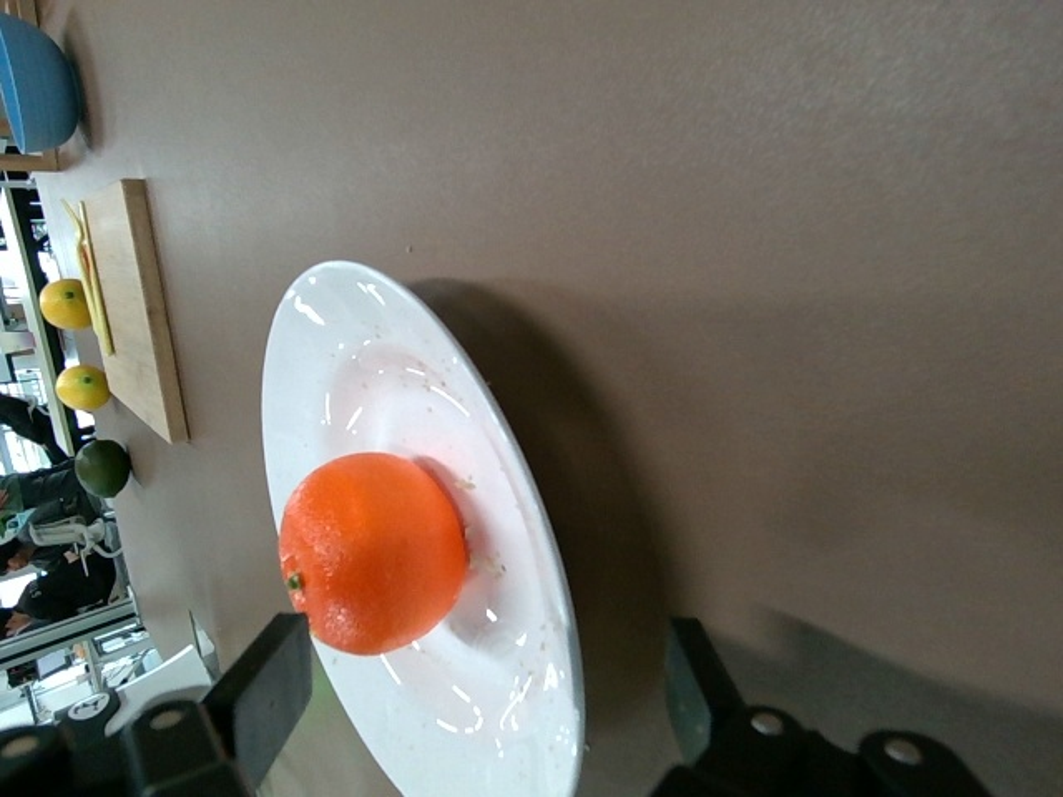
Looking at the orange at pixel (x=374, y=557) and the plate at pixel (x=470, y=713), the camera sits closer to the orange.
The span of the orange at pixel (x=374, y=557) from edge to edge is 7 cm.
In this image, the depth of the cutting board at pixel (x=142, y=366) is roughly 63 cm.
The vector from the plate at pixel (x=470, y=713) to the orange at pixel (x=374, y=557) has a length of 8 cm.
